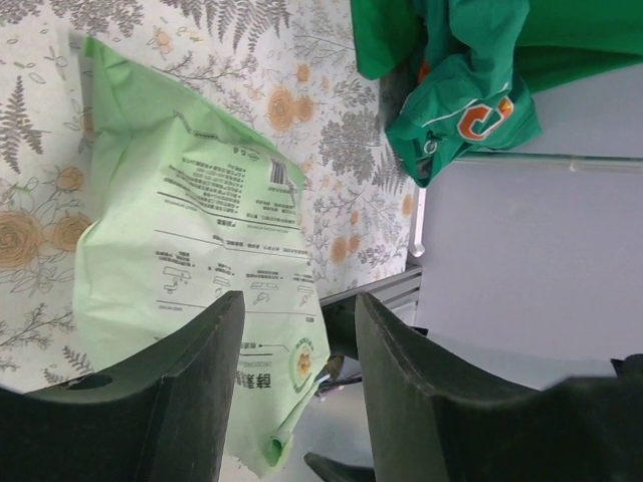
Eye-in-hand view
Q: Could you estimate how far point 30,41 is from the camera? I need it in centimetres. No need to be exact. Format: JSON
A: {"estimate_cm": 27}
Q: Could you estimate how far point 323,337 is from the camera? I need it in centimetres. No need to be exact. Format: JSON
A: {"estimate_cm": 40}
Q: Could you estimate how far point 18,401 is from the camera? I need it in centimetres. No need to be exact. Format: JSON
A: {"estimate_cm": 4}
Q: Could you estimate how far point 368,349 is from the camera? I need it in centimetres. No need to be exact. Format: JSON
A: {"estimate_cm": 12}
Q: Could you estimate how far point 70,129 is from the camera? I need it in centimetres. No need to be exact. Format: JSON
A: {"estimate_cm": 30}
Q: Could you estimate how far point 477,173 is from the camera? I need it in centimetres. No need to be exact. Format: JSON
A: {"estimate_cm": 78}
